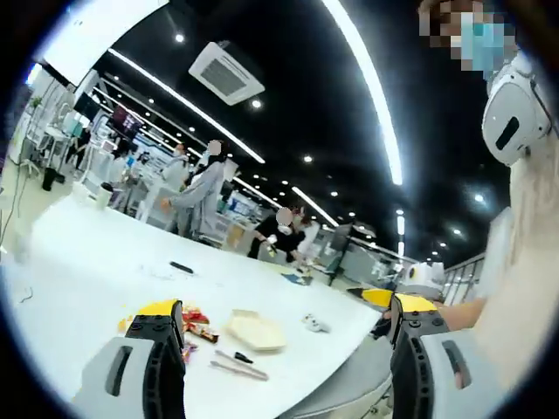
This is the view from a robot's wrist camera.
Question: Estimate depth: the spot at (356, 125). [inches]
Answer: The depth is 88.2 in.

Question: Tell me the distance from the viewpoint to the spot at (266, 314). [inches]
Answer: Somewhere near 27.3 in.

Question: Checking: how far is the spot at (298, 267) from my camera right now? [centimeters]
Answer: Around 229.0 cm.

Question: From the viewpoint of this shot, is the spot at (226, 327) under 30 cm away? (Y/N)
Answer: N.

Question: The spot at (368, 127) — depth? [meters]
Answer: Somewhere near 2.167 m.

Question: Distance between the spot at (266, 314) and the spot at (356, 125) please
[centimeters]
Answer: About 252.5 cm apart.

